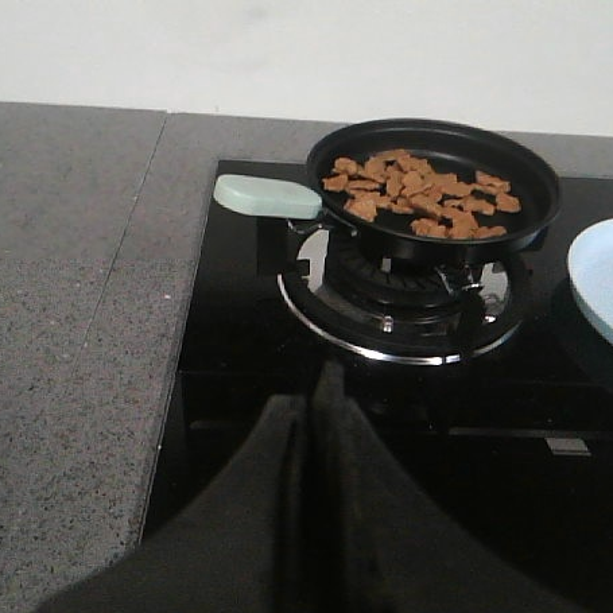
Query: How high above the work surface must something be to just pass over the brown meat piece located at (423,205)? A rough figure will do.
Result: About 8 cm
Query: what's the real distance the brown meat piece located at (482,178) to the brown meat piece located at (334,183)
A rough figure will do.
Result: About 11 cm
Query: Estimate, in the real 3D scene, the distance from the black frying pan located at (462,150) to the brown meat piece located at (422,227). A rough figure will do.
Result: About 11 cm
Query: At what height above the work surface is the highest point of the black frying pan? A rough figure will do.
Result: About 9 cm
